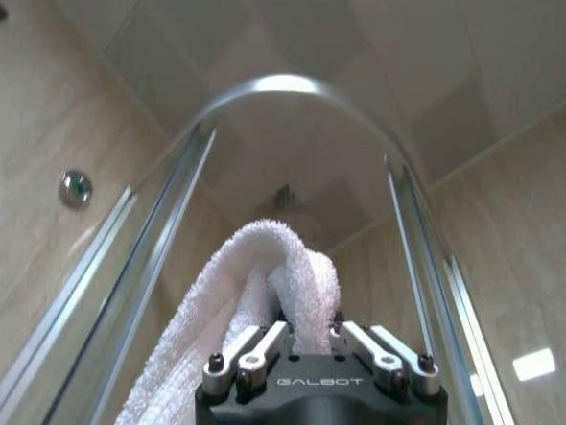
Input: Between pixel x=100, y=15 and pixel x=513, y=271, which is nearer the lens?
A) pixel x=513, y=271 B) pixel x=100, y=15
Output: A)
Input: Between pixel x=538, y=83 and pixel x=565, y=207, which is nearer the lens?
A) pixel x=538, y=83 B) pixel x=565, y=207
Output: B)
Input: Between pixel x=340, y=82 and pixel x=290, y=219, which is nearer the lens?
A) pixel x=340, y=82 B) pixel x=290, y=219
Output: A)
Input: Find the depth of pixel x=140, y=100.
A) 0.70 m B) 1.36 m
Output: B)
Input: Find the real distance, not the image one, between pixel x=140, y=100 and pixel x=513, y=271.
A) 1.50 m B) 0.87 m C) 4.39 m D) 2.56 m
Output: A)
